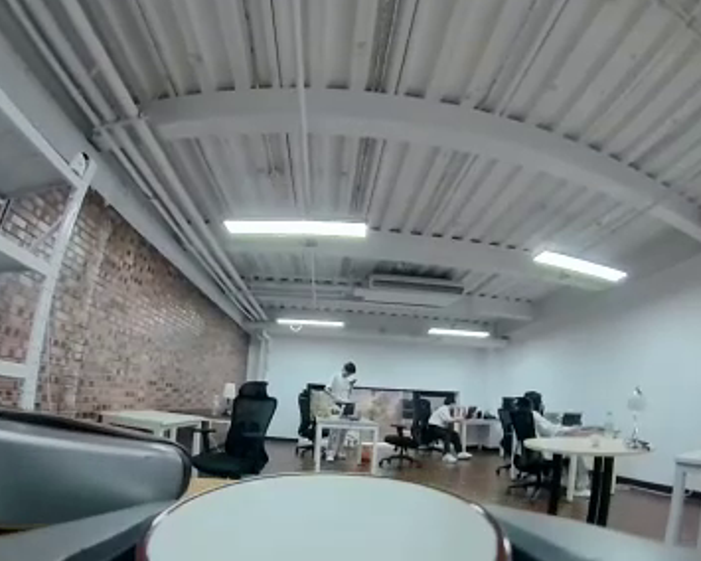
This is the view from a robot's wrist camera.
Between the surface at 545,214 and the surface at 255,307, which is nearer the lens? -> surface at 545,214
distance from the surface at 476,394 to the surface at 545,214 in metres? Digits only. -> 3.2
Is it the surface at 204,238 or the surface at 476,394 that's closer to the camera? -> surface at 204,238
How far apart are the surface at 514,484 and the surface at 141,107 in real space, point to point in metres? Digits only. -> 4.7
